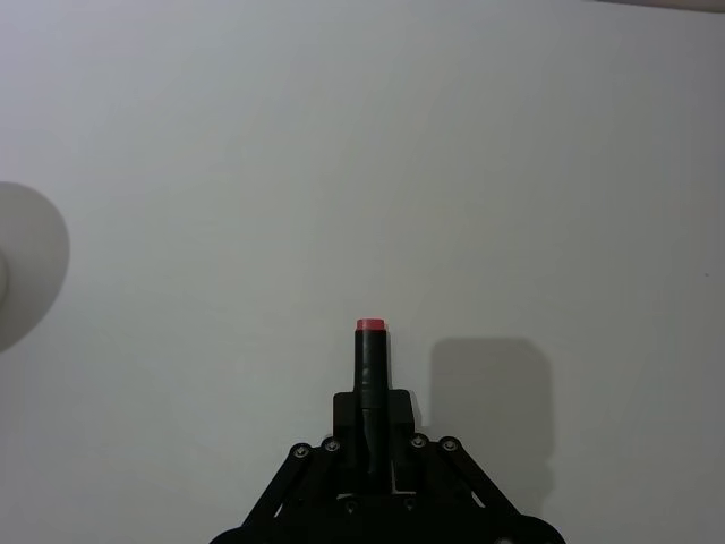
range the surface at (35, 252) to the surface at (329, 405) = 6.3 inches
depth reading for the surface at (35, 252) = 8.4 inches
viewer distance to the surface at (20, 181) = 8.9 inches
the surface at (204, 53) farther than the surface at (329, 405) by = 2.2 inches
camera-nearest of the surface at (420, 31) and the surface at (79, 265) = the surface at (79, 265)
